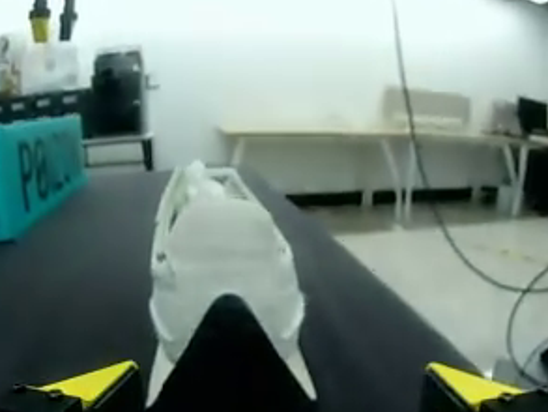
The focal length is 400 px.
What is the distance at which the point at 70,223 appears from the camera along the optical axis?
1.780ft

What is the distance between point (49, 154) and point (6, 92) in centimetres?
269.7

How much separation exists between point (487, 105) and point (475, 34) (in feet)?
2.563

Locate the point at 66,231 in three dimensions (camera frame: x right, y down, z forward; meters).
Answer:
(-0.296, 0.034, 0.508)

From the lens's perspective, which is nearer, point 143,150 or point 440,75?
point 143,150

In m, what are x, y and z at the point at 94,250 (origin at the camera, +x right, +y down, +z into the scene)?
(-0.217, 0.051, 0.441)

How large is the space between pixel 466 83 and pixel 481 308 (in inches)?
107.48

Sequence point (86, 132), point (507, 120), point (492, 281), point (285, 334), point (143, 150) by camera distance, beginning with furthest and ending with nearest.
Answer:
point (507, 120)
point (143, 150)
point (86, 132)
point (492, 281)
point (285, 334)

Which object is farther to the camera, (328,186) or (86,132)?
(328,186)

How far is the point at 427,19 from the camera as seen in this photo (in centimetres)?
336.1

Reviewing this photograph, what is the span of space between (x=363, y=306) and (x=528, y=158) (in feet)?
13.776

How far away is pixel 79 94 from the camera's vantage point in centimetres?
254.4

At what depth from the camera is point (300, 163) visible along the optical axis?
341.9 centimetres

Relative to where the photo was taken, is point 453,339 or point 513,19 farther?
point 513,19

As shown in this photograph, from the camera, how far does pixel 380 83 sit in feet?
11.225

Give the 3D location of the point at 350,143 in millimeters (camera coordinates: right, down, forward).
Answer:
(684, -564, 3470)

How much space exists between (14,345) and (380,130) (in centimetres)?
312.2

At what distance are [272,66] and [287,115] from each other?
435mm

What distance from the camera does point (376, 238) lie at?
2809 millimetres

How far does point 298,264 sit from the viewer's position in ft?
1.336

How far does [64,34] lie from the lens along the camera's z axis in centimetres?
51.0

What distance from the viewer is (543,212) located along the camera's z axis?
353.9 centimetres

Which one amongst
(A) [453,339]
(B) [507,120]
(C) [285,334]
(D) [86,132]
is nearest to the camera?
(C) [285,334]
